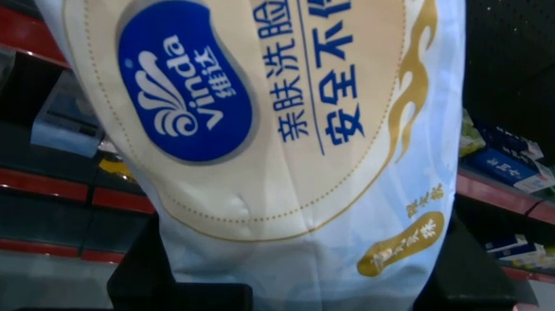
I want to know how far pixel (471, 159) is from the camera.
about 0.576 m
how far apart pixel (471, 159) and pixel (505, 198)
about 0.158 m
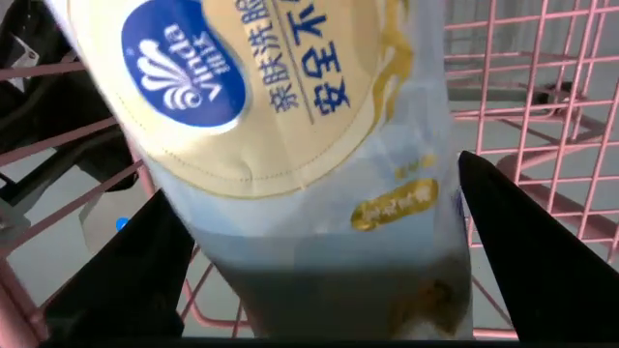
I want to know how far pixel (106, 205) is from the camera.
about 0.703 m
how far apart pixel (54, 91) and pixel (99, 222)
about 0.299 m
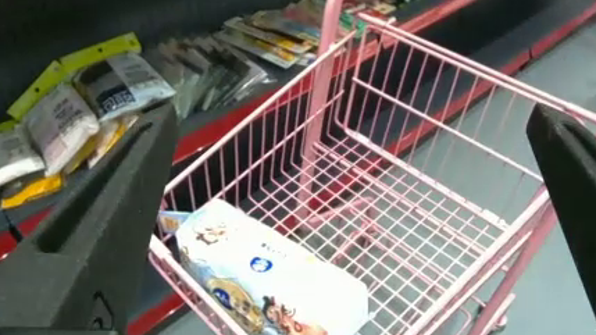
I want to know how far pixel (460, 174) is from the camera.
about 1.497 m
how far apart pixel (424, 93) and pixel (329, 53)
about 0.949 m
